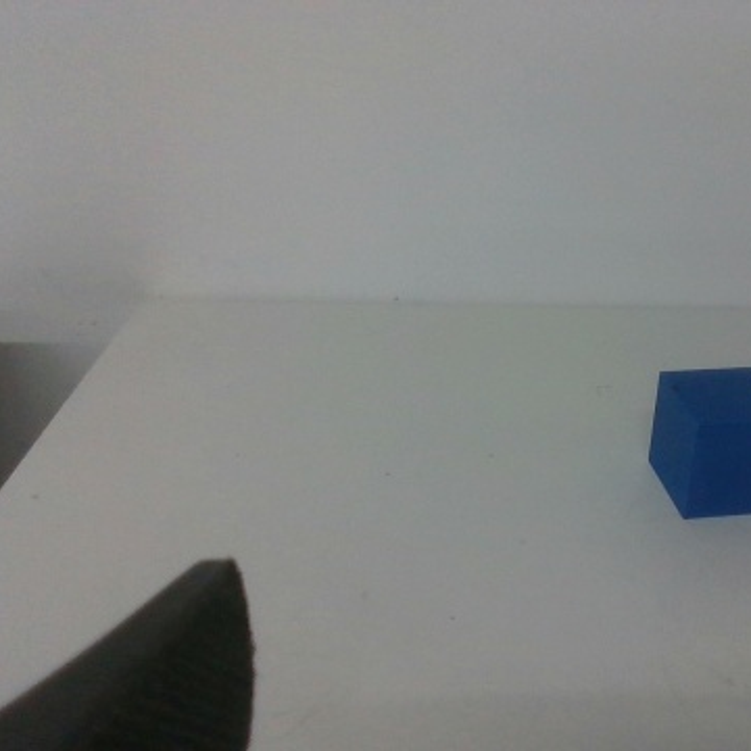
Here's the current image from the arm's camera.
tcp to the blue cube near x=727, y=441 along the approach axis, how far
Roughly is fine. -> 0.28m
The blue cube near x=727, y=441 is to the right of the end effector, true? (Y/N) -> Y
